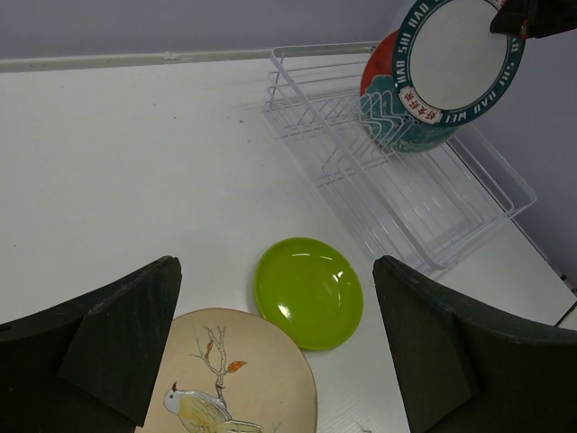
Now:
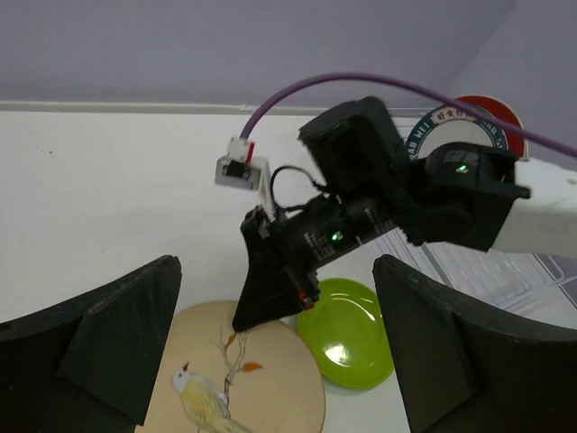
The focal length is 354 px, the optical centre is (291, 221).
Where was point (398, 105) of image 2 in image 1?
[342, 40]
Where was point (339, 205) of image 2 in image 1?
moved
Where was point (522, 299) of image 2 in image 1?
[477, 235]
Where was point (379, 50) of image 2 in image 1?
out of view
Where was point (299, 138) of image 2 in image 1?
moved
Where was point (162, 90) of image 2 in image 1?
[63, 40]
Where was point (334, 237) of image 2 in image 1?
moved
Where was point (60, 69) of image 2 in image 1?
out of view
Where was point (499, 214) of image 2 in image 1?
moved
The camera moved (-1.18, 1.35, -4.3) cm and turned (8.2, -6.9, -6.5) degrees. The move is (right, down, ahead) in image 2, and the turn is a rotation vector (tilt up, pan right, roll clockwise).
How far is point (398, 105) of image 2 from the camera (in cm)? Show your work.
In image 1: (342, 40)
Lens distortion: small
Corrected for the turn = (342, 40) rotated by (-8.2, 6.9, 6.5) degrees = (399, 105)
Disparity in x = 399 - 398 = 1 px, too small to triangulate
Estimated depth ≈ 90.8 cm
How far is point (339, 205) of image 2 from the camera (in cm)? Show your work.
In image 1: it moved, so can't triangulate
Estimated depth ≈ 30.5 cm
